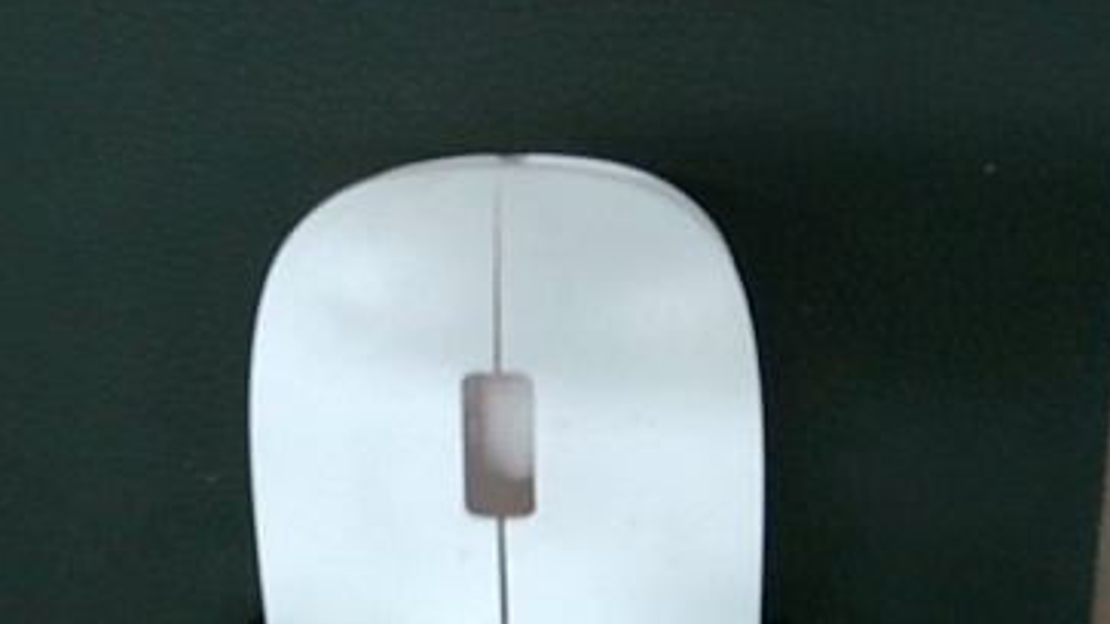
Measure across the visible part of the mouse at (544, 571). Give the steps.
True span ≈ 5.4 cm
Opposite edges: (261, 571), (759, 571)
Span in the image = 759 - 261 = 498 px
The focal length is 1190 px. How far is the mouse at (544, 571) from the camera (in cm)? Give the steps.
Depth = focal length × true span / span in the image = 1190 × 5.4 / 498 = 12.9 cm
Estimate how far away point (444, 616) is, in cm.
12.8
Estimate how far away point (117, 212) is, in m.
0.16
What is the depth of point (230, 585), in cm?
16.6
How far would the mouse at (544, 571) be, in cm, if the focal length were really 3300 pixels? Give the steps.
Depth = focal length × true span / span in the image = 3300 × 5.4 / 498 = 35.8 cm
